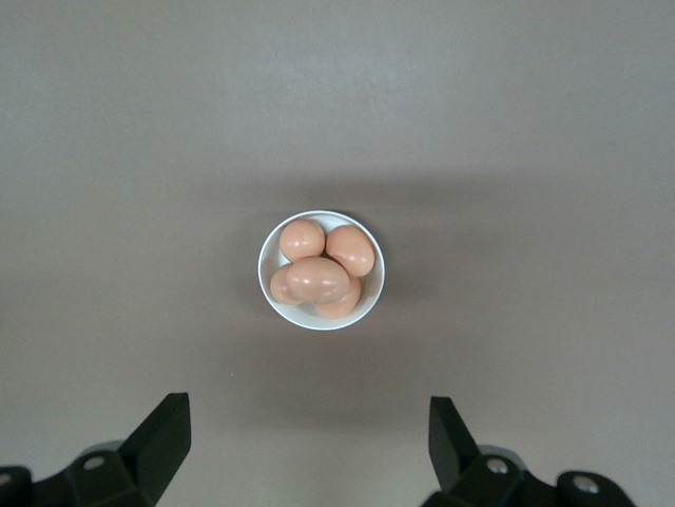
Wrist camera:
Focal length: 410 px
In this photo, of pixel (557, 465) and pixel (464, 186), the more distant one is pixel (557, 465).
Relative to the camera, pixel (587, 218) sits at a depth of 40.4 cm.
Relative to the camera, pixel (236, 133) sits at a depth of 39.4 cm.
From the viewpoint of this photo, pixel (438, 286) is 43.1 cm away.
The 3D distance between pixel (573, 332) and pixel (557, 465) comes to 18.0 cm.
